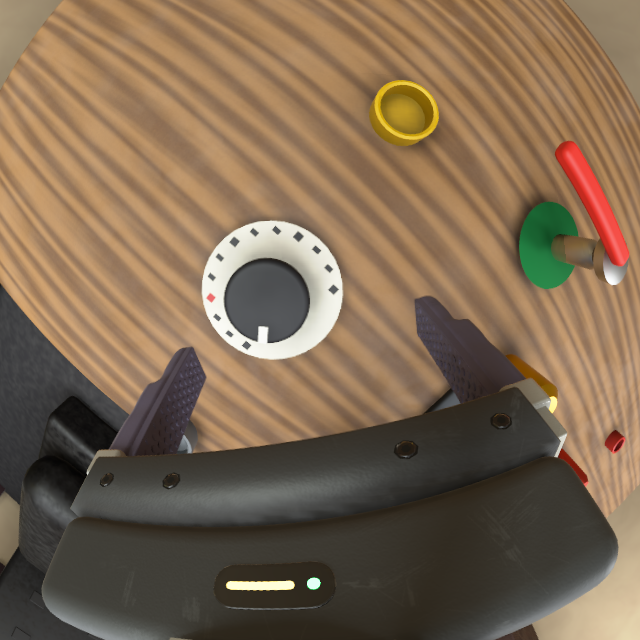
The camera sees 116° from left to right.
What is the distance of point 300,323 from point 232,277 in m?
0.056

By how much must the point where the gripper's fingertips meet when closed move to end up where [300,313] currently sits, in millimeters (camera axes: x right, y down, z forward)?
(-5, -14, 61)

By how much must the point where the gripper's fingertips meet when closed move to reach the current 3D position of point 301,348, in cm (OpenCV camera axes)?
(-0.7, 1.3, 10.1)

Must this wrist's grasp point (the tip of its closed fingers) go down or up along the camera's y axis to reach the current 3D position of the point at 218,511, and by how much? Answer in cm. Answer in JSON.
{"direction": "down", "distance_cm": 2.6}

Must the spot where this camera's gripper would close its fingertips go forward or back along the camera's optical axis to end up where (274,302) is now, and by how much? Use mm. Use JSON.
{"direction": "forward", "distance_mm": 58}

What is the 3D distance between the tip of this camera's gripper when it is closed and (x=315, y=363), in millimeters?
116

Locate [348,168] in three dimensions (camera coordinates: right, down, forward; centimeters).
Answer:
(2.1, -11.3, 21.7)

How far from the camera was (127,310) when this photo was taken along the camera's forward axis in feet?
0.802

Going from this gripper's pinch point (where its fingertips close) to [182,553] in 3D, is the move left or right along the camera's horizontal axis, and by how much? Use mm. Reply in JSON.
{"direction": "left", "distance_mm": 16}

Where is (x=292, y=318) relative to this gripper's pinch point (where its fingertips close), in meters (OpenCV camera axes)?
(-0.011, -0.011, 0.062)

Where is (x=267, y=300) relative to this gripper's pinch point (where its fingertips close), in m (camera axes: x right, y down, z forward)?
(-0.027, -0.023, 0.057)

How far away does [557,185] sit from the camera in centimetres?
21.9

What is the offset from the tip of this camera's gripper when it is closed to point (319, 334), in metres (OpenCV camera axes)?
(0.007, 0.001, 0.098)

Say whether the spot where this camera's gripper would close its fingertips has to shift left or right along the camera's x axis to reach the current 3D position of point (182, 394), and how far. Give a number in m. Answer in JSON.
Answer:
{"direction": "left", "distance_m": 0.053}

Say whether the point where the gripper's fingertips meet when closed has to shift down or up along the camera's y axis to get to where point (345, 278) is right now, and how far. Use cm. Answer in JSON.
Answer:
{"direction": "up", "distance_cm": 4.2}

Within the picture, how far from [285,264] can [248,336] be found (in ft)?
0.186

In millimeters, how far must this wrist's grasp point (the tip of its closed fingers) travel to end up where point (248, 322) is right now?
75

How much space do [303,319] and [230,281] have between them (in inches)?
2.20

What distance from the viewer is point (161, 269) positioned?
0.235 metres

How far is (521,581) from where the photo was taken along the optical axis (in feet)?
0.086
